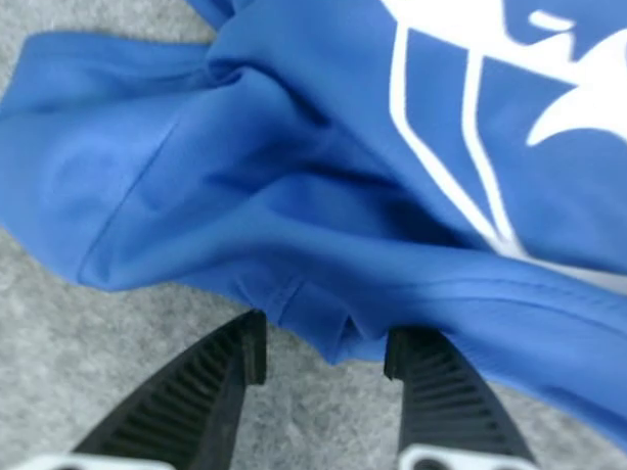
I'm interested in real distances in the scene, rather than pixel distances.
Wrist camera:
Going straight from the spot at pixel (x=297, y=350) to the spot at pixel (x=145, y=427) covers 85 mm.
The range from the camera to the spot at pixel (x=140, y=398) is 91 mm.
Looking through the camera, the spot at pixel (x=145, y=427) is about 84 mm away.
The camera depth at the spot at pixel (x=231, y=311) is 170 mm.
